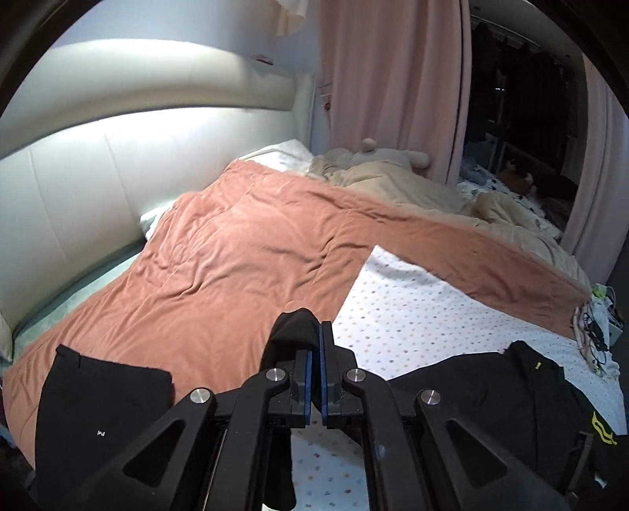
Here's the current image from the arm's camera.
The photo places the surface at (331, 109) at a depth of 123.7 centimeters.
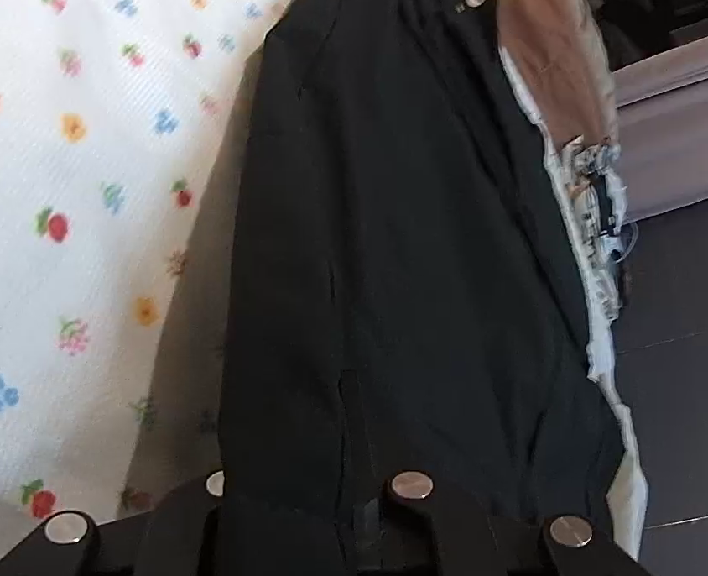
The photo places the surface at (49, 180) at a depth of 9.4 centimeters.
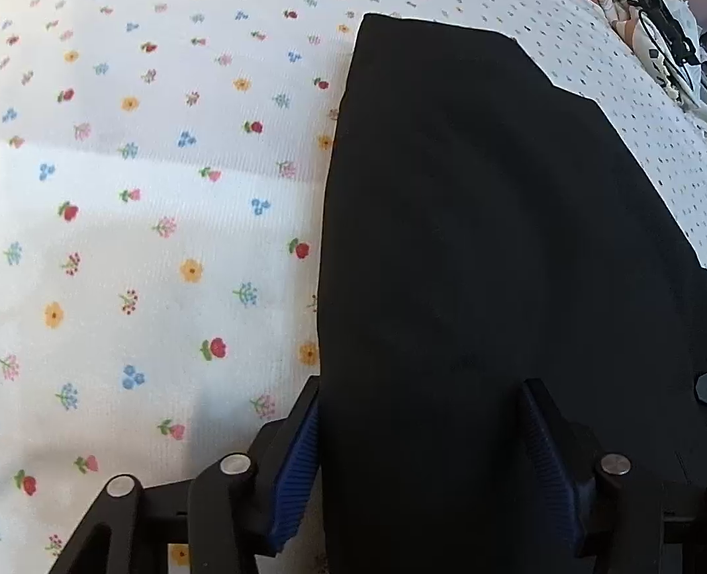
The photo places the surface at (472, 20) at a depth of 26.2 centimeters.
